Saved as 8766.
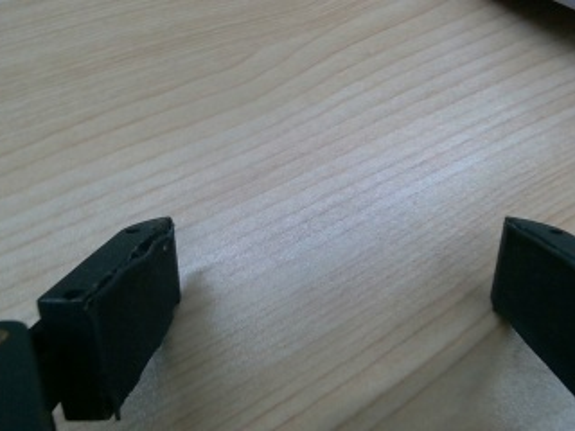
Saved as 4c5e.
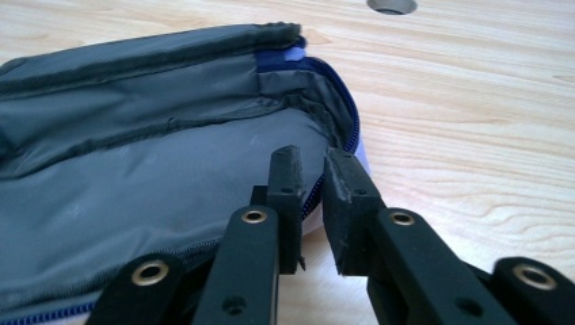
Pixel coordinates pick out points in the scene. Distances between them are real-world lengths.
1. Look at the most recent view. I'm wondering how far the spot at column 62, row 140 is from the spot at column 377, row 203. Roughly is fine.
A string stretched from the spot at column 377, row 203 to the spot at column 62, row 140 would measure 21 cm.
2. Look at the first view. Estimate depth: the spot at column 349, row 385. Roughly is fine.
The spot at column 349, row 385 is at a depth of 9 cm.
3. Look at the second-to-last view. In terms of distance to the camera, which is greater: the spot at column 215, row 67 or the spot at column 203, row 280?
Given the spot at column 215, row 67 and the spot at column 203, row 280, the farther one from the lens is the spot at column 215, row 67.
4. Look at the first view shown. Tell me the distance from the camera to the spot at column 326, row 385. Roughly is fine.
The depth of the spot at column 326, row 385 is 9 cm.
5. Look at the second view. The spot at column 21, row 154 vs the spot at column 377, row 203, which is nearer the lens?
Of the spot at column 21, row 154 and the spot at column 377, row 203, the shallower in depth is the spot at column 377, row 203.
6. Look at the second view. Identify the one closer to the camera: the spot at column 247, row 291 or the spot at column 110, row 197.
Of the spot at column 247, row 291 and the spot at column 110, row 197, the shallower in depth is the spot at column 247, row 291.
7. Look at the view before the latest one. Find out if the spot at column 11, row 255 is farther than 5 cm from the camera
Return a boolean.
True
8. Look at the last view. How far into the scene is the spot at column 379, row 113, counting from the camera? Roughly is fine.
Seen from the camera, the spot at column 379, row 113 lies at a depth of 20 cm.
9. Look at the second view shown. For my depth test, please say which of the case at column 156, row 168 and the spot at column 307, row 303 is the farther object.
Ranking the case at column 156, row 168 and the spot at column 307, row 303 by depth, the farther comes out as the case at column 156, row 168.
